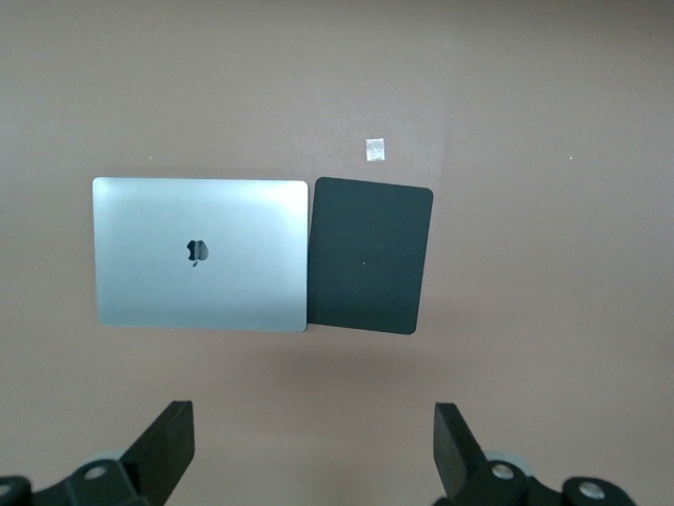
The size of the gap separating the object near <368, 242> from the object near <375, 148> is 0.027 m.
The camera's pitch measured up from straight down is 7 deg.
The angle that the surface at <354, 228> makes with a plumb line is 90 deg.
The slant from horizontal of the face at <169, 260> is 1 deg.
